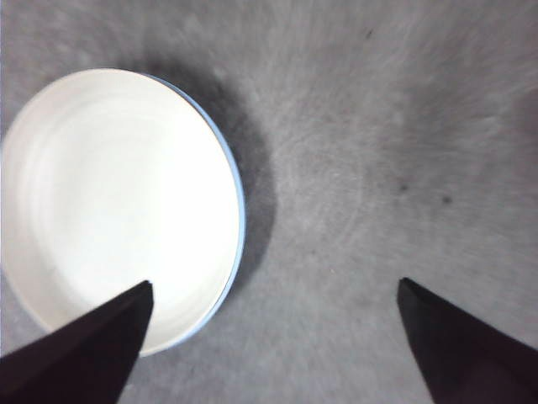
Operator: The white plate located at (122, 193) on the left side of the tool? (Y/N)
Robot: Y
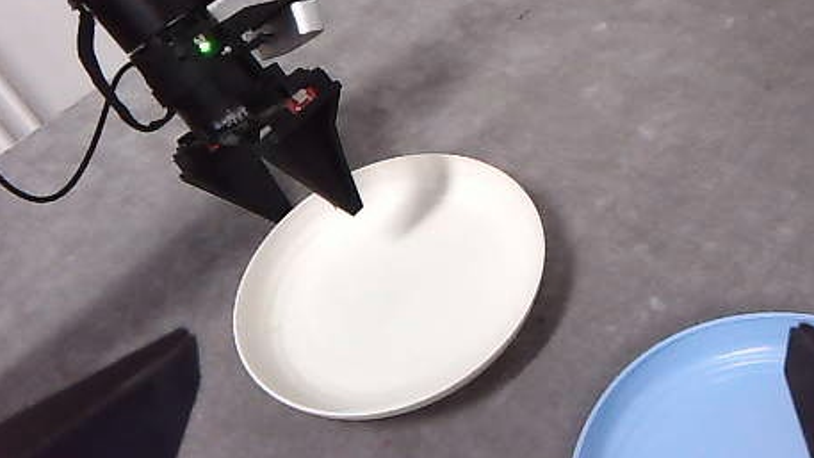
Operator: The white plate located at (373, 312) on the left side of the tool? (Y/N)
Robot: Y
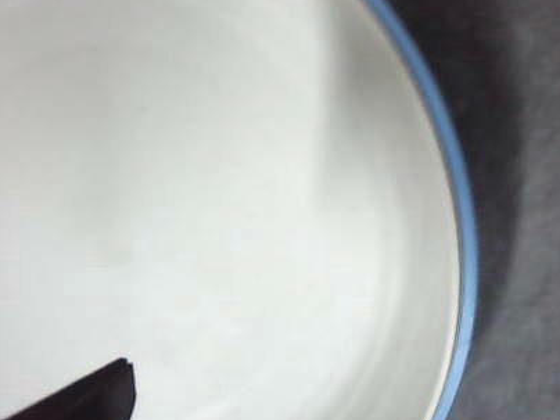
Operator: The white plate located at (187, 162) on the left side of the tool? (Y/N)
Robot: Y
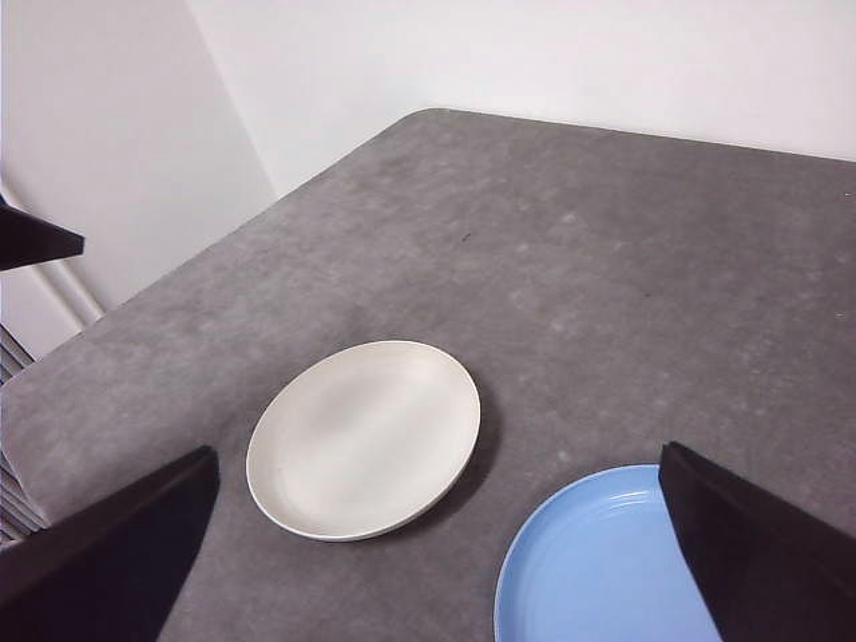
Operator: The blue plate located at (595, 569) on the left side of the tool? (Y/N)
Robot: N
